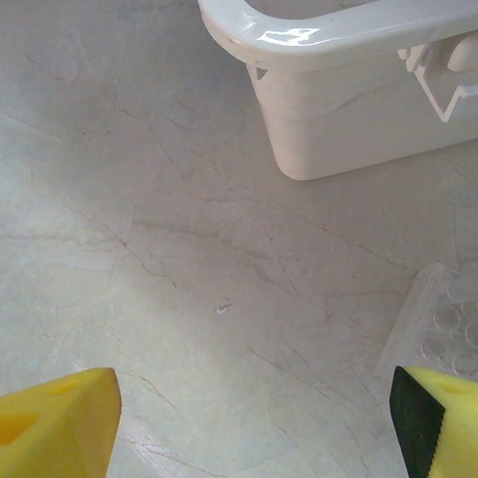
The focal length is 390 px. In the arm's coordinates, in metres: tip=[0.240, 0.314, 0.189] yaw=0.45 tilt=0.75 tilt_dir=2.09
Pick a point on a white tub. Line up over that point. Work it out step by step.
White tub: at (346, 109)
Where the gripper would land: (272, 368)
Error right in the picture ≈ 0.040 m
Error up in the picture ≈ 0.118 m
Picture right, in the arm's axes = (cos(yaw), sin(yaw)) = (cos(0.45), sin(0.45)) = (0.900, 0.435)
Picture up, in the arm's axes = (-sin(yaw), cos(yaw)) = (-0.435, 0.900)
Move = error right * picture right + error up * picture up = 0.040 * (0.900, 0.435) + 0.118 * (-0.435, 0.900) = (-0.015, 0.124) m
Target = tip + move = (0.240, 0.314) + (-0.015, 0.124) = (0.225, 0.438) m
Length of the move = sqrt((-0.015)^2 + 0.124^2) = 0.125 m
Lined up before the move (within 0.02 m)? 0.125 >= 0.02, so no
